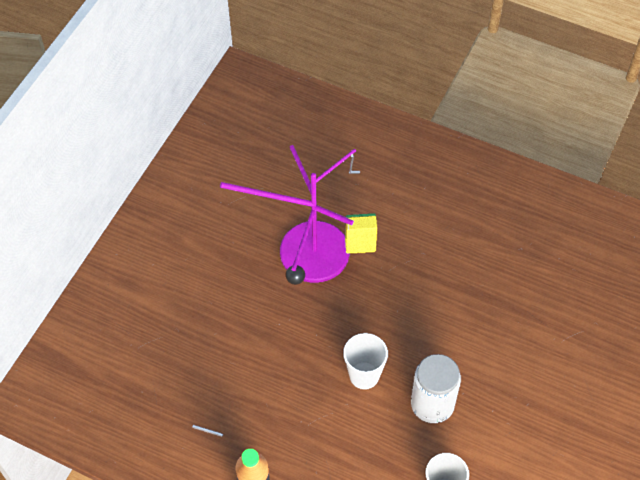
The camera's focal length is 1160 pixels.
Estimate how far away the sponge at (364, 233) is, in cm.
239.5
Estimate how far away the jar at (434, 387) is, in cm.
219.1
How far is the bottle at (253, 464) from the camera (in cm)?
209.5
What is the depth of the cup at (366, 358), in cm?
236.3
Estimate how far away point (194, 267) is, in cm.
249.5
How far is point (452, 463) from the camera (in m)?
2.19
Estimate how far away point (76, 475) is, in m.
2.91
